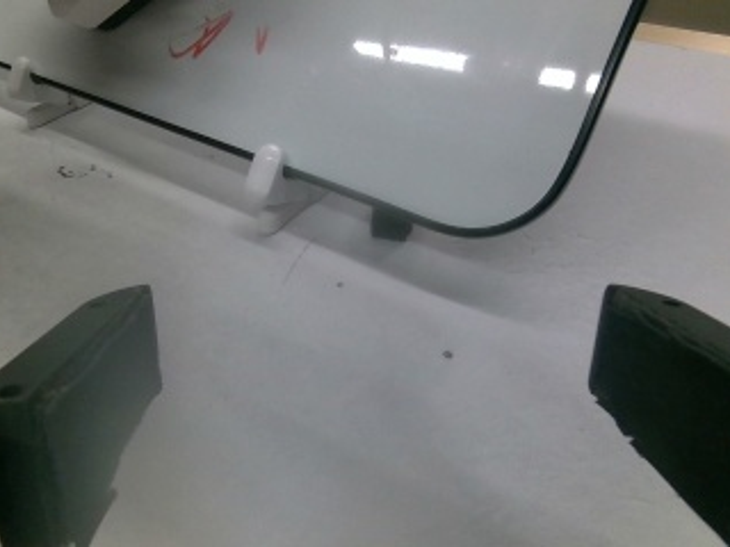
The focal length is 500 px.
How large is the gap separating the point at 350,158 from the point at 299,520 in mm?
117

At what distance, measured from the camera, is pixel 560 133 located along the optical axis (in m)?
0.151

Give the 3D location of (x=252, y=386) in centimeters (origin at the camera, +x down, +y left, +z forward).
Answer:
(3.5, 3.5, 15.3)

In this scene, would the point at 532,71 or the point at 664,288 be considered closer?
the point at 532,71

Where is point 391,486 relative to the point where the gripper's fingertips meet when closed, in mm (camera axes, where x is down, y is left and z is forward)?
(51, -6, 21)

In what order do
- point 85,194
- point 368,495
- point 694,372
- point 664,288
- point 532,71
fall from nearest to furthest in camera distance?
point 694,372
point 368,495
point 532,71
point 664,288
point 85,194

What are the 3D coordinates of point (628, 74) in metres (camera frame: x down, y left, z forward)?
(-0.117, -0.153, 0.299)

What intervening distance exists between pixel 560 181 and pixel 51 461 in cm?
14.4

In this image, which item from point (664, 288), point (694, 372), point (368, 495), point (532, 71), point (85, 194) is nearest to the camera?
point (694, 372)

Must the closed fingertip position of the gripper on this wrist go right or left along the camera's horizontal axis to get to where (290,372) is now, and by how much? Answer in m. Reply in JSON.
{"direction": "left", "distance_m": 0.024}

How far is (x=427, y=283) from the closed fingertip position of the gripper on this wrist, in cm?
7.4

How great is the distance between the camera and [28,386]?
5.8 cm

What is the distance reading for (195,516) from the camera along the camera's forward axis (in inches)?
4.97

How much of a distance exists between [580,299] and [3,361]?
0.649 feet

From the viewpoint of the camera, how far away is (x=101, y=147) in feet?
0.803

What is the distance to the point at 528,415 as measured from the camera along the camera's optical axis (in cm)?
14.9

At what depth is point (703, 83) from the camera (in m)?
0.291

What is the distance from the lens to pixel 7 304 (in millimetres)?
173

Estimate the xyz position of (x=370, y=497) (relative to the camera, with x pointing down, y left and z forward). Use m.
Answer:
(0.059, -0.001, 0.131)

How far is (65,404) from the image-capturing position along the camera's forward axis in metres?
0.059

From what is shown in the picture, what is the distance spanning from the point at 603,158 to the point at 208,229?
18.4cm

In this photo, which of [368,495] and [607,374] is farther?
[368,495]

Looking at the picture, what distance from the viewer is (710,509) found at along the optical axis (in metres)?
0.076

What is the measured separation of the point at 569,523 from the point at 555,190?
0.091 metres

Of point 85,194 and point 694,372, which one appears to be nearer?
point 694,372

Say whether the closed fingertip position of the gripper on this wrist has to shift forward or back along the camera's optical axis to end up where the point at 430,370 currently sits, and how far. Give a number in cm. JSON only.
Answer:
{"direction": "forward", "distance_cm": 4.6}

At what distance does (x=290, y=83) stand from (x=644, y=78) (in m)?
0.222
